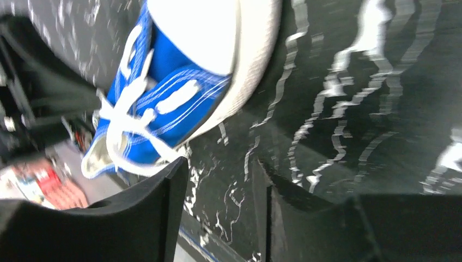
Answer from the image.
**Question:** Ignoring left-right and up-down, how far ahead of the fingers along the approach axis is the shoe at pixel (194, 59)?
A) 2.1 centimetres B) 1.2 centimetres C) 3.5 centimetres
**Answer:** C) 3.5 centimetres

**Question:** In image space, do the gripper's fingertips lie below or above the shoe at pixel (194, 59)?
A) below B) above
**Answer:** A) below

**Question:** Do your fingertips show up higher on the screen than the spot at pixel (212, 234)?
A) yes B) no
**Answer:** A) yes

